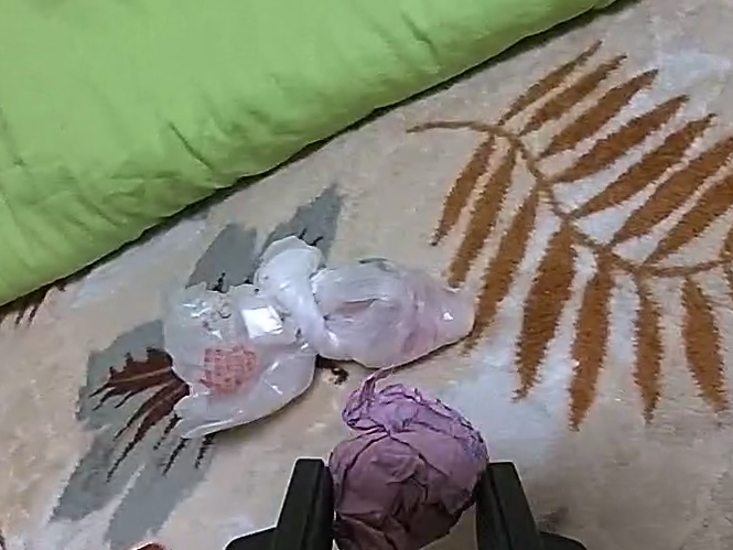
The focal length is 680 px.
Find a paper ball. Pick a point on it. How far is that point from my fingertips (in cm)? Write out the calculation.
Where the fingertips would meet: at (404, 491), depth: about 12.9 cm
Paper ball: at (403, 500), depth: about 11.1 cm
Forward = object depth - fingertip depth = 11.1 - 12.9 = -1.8 cm
Right of the fingertips: about 0.0 cm
Down from the fingertips: about -0.4 cm
Straight-line distance = sqrt(forward^2 + right^2 + down^2) = sqrt((-1.8)^2 + 0.0^2 + (-0.4)^2) = 1.8 cm
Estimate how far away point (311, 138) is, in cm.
28.7
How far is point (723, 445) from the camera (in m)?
0.139
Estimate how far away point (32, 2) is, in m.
0.314
